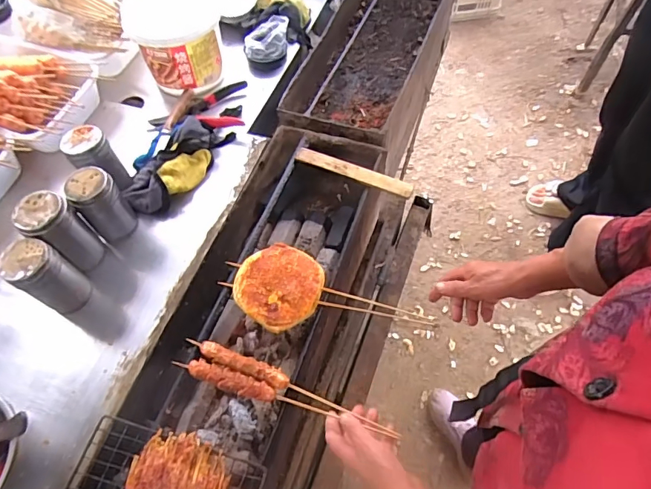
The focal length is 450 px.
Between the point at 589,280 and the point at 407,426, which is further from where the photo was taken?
the point at 407,426

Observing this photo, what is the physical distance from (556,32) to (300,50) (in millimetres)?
1568

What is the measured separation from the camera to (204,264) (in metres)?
0.659

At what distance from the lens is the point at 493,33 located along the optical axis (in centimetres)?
200.6

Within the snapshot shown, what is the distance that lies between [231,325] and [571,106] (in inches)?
66.63

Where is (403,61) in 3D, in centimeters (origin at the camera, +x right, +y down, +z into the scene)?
(16.7, -39.1, 95.6)

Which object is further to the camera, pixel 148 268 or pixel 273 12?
pixel 273 12

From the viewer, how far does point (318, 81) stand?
0.897m

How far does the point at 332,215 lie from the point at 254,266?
0.214m

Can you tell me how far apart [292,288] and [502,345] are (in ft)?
3.138

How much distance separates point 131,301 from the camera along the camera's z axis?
0.741 meters

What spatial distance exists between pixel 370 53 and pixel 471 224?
787mm

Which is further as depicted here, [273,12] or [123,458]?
[273,12]

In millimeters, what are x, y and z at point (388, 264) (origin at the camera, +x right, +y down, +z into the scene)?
(131, 42, 926)

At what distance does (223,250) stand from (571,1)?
2.213 meters

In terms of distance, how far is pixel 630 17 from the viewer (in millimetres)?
1543

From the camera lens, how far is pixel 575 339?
0.296m

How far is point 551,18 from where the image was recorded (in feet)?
6.599

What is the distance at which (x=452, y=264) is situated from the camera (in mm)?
1468

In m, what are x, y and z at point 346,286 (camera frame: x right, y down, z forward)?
(0.039, 0.079, 0.837)

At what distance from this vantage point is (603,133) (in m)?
1.235

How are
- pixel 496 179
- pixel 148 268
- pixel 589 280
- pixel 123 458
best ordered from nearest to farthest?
1. pixel 589 280
2. pixel 123 458
3. pixel 148 268
4. pixel 496 179

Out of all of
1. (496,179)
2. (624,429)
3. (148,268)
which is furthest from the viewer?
(496,179)
